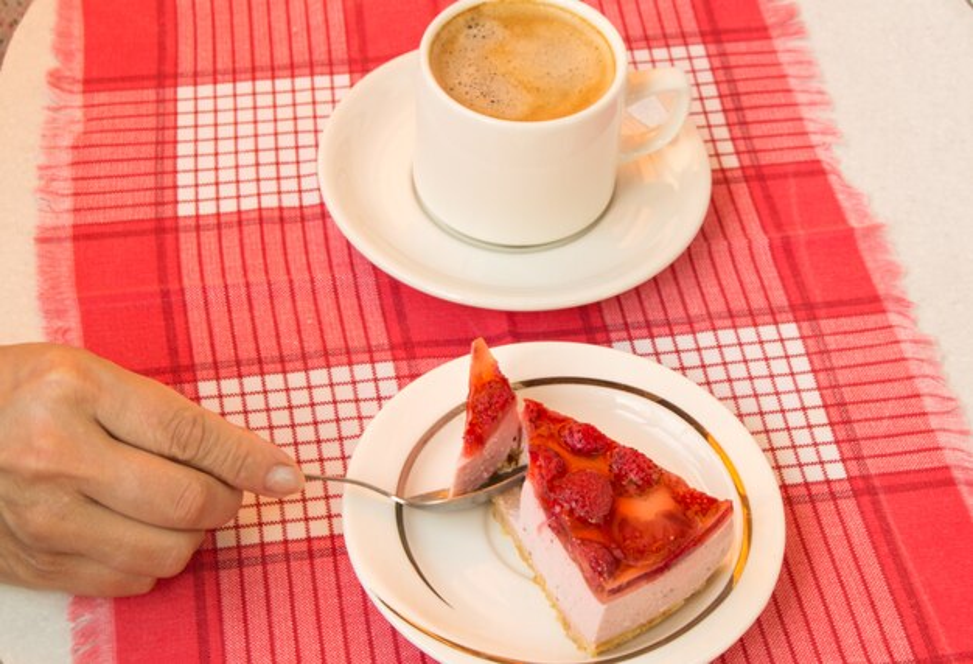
Prompt: Of the surface at column 439, row 344 and the strawberry cheesecake slice located at column 610, row 531, which lies nearer to the camera?
Response: Between the surface at column 439, row 344 and the strawberry cheesecake slice located at column 610, row 531, the one closer to the camera is the strawberry cheesecake slice located at column 610, row 531.

Prompt: At what distance from the camera does the white saucer located at column 481, row 271 appear?
Response: The white saucer located at column 481, row 271 is at a depth of 75.2 cm.

Prompt: At what distance from the camera does the surface at column 162, row 457 appear?
Response: The z-distance from the camera to the surface at column 162, row 457 is 64.8 cm.

Prompt: What is the distance between the white saucer located at column 481, row 271 and the strawberry cheesecake slice located at column 610, row 531, measured point to point?
Response: The straight-line distance between the white saucer located at column 481, row 271 and the strawberry cheesecake slice located at column 610, row 531 is 15.0 cm.

Prompt: Could you check which is nearer to the camera, the metal spoon located at column 440, row 493 or the surface at column 731, row 148?
Response: Between the metal spoon located at column 440, row 493 and the surface at column 731, row 148, the one more in the foreground is the metal spoon located at column 440, row 493.

Prompt: what depth is the surface at column 551, row 13 at
Response: In this image, the depth of the surface at column 551, row 13 is roughly 77.4 cm.

Prompt: How far does the surface at column 731, row 148 sit from the surface at column 551, row 13?
Response: The 3D distance between the surface at column 551, row 13 and the surface at column 731, row 148 comes to 10.6 cm.

